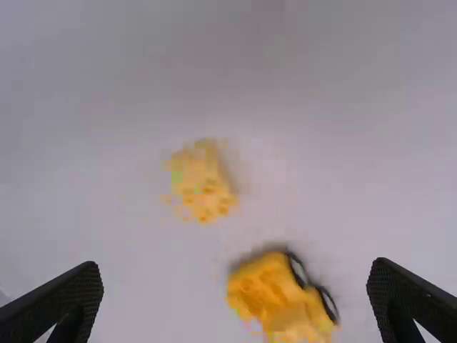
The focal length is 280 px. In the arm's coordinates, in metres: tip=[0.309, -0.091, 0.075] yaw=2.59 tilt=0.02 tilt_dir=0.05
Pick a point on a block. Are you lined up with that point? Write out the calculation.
Block: at (203, 182)
Going straight down, the gripper lands at: (237, 154)
Gap right in the picture: about -0.022 m
Gap up in the picture: about -0.014 m
Picture right, in the arm's axes = (cos(yaw), sin(yaw)) = (cos(2.59), sin(2.59)) = (-0.852, 0.524)
Picture up, in the arm's axes = (-sin(yaw), cos(yaw)) = (-0.524, -0.852)
Move = gap right * picture right + gap up * picture up = -0.022 * (-0.852, 0.524) + (-0.014) * (-0.524, -0.852) = (0.026, 0.000) m
Target = tip + move = (0.309, -0.091) + (0.026, 0.000) = (0.335, -0.091) m
Length of the move = sqrt(0.026^2 + 0.000^2) = 0.026 m
Lined up (within 0.02 m)? 0.026 >= 0.02, so no
